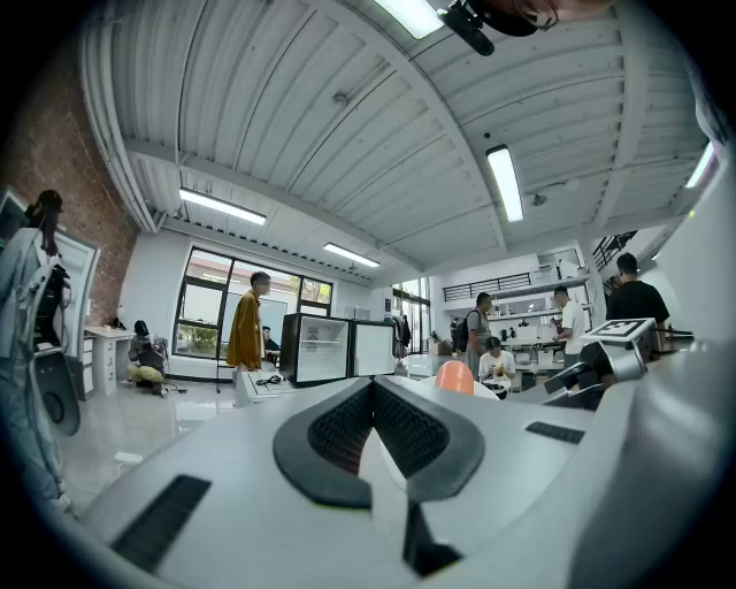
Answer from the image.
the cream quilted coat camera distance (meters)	Can't see any cream quilted coat.
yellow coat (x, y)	<246, 335>
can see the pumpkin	No.
